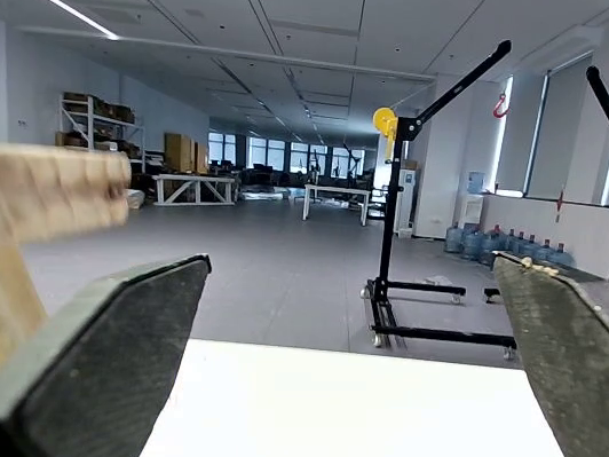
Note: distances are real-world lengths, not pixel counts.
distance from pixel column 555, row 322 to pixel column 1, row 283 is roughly 18 centimeters
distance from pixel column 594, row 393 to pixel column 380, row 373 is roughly 38 centimeters
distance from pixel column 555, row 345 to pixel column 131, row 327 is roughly 8 centimeters
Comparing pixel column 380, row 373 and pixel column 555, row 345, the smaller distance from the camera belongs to pixel column 555, row 345.
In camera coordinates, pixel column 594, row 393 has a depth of 6 centimeters.
